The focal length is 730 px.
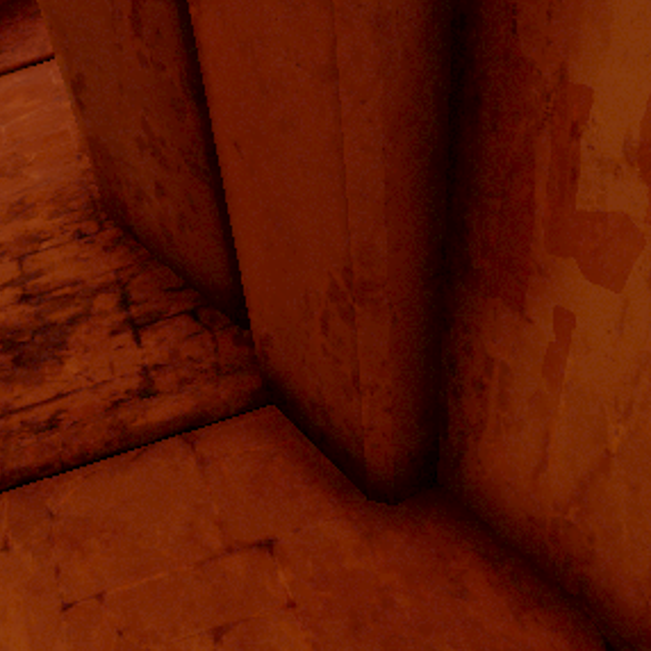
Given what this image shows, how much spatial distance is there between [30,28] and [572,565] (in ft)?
33.6

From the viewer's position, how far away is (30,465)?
3.49 meters

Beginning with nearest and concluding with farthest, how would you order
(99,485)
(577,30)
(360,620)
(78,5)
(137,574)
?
(577,30) → (360,620) → (137,574) → (99,485) → (78,5)

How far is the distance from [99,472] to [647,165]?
265 centimetres

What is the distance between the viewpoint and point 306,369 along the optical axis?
3200 mm

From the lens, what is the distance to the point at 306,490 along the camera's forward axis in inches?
130

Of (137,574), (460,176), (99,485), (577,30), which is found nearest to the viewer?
(577,30)

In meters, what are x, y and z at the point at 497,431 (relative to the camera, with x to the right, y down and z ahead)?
(0.58, 0.40, 2.78)

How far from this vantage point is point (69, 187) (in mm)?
6056

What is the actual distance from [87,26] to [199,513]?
2792 mm

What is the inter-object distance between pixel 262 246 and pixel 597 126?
1.41 meters

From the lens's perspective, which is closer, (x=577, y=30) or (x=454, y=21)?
(x=577, y=30)

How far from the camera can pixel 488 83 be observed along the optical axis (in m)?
2.14

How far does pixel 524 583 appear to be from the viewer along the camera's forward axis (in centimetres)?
288

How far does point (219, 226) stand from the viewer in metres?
3.87

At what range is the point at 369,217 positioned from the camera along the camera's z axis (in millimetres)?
2362

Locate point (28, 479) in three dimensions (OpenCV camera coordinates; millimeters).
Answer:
(-1516, 785, 3440)

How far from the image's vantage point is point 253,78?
251 cm

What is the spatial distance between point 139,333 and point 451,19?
2.76 metres

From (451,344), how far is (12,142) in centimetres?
586

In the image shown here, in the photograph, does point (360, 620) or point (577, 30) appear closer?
point (577, 30)

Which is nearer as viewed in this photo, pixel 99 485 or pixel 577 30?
pixel 577 30

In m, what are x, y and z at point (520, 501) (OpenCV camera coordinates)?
(0.69, 0.67, 2.85)
